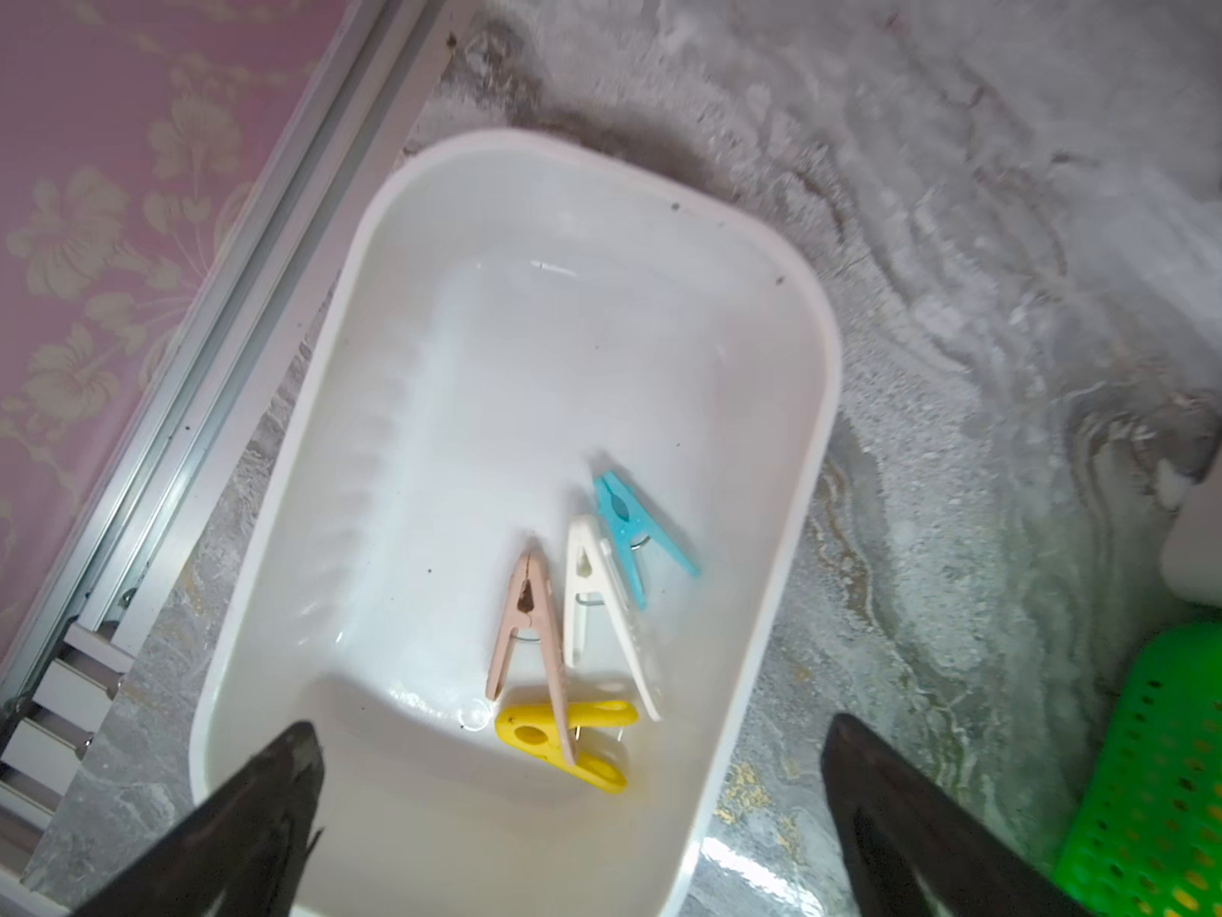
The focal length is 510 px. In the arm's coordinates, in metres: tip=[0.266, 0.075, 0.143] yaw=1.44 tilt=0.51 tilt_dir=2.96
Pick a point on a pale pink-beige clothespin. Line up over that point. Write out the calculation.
Pale pink-beige clothespin: pixel (531, 600)
Where the gripper would land: (566, 588)
Error right in the image ~ -0.015 m
Error up in the image ~ -0.005 m
Image right, in the arm's axes = (cos(yaw), sin(yaw)) = (cos(1.44), sin(1.44)) = (0.130, 0.991)
Image up, in the arm's axes = (-sin(yaw), cos(yaw)) = (-0.991, 0.130)
Move = error right * image right + error up * image up = -0.015 * (0.130, 0.991) + (-0.005) * (-0.991, 0.130) = (0.003, -0.016) m
Target = tip + move = (0.266, 0.075) + (0.003, -0.016) = (0.269, 0.059) m
Length of the move = sqrt(0.003**2 + (-0.016)**2) = 0.016 m
Lined up before moving (within 0.02 m)? 0.016 < 0.02, so yes
